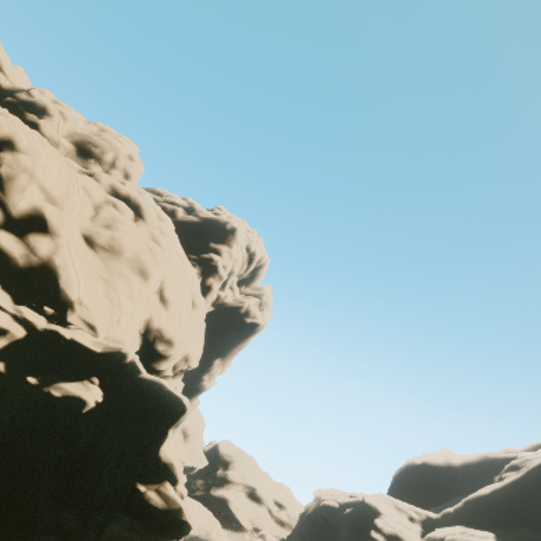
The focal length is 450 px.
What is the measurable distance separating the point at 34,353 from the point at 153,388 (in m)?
5.13

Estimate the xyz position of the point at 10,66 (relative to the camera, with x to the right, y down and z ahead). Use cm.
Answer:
(-2310, -1770, 4021)

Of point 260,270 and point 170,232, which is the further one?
point 260,270

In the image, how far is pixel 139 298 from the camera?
81.0ft

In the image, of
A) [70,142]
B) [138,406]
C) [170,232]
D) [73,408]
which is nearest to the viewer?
[73,408]

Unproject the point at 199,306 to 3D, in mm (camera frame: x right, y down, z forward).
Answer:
(-5973, 3141, 36061)

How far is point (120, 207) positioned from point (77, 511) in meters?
21.0

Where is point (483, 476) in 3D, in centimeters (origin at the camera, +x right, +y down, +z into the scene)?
(3158, 3112, 6560)

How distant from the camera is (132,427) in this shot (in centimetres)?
1735

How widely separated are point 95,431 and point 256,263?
50.6 metres

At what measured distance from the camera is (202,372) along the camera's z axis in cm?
6423

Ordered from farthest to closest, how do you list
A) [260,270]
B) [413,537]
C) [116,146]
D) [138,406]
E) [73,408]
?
[260,270] > [413,537] > [116,146] > [138,406] > [73,408]

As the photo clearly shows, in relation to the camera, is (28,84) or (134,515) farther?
(28,84)

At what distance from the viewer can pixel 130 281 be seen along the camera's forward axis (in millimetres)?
24923

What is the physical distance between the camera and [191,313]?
34370 mm

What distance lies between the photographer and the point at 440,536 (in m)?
43.7

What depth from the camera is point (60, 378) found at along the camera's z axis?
53.7 ft

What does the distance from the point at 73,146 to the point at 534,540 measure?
58000mm

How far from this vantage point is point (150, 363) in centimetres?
2819

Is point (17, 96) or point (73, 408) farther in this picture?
point (17, 96)

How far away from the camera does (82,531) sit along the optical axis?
1505cm

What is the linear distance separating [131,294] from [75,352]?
6.78 metres

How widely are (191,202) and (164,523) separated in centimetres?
4854
